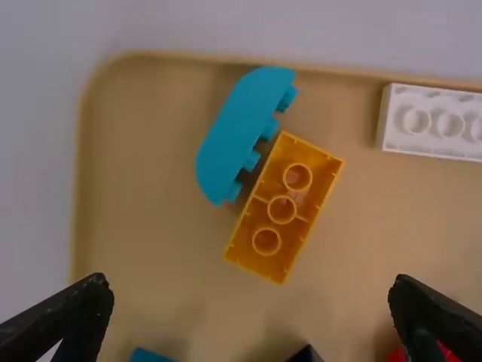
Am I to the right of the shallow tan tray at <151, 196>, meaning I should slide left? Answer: yes
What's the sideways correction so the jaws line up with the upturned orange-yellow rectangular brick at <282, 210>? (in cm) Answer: 1.6 centimetres right
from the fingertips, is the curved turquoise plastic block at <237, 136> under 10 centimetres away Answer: yes
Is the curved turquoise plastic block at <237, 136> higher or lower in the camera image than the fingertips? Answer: higher
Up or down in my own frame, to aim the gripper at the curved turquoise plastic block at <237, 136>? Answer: up
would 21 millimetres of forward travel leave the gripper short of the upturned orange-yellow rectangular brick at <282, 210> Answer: yes
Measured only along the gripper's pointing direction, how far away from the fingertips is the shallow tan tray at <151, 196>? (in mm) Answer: 69 millimetres
